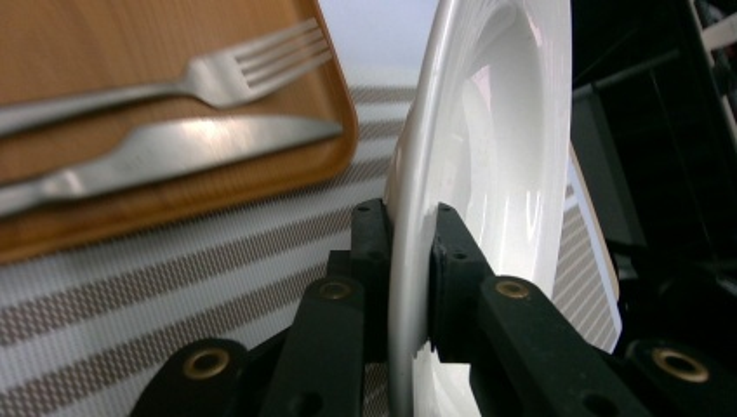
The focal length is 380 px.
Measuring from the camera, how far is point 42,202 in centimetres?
11.4

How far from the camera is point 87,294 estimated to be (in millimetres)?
122

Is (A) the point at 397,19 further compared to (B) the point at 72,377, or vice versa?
(A) the point at 397,19

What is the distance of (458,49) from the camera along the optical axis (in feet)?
0.25

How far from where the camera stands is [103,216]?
125 mm

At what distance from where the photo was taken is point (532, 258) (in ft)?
0.65

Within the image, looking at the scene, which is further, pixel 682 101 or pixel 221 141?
pixel 682 101

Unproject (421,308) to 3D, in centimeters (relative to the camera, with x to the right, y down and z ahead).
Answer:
(1.1, 2.1, 7.8)

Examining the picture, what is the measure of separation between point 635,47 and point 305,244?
1655 mm

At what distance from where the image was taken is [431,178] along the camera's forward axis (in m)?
0.07

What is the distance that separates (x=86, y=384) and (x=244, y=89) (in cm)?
12.6

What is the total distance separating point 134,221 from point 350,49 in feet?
0.53

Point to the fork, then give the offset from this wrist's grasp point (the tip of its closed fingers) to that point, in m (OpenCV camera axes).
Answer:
(216, 73), offset (-0.074, -0.065, 0.051)

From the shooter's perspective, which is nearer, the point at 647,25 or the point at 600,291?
the point at 600,291

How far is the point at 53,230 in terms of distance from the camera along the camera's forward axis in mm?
117

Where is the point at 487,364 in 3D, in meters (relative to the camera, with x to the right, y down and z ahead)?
(0.023, 0.029, 0.071)

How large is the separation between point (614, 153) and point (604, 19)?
1.741ft

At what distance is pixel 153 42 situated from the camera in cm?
15.0

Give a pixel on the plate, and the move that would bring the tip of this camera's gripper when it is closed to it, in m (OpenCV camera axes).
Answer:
[485,157], offset (0.048, -0.031, 0.070)
